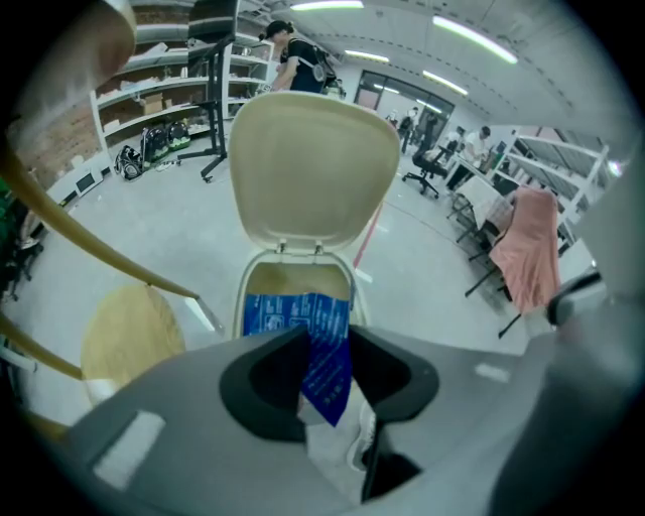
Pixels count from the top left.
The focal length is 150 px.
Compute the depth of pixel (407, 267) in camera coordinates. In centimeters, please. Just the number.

89.9

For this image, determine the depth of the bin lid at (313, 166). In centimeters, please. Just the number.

14.9

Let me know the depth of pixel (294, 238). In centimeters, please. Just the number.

26.3

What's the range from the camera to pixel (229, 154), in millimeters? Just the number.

122

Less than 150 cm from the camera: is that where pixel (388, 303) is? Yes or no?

yes

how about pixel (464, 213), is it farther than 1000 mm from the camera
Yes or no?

yes

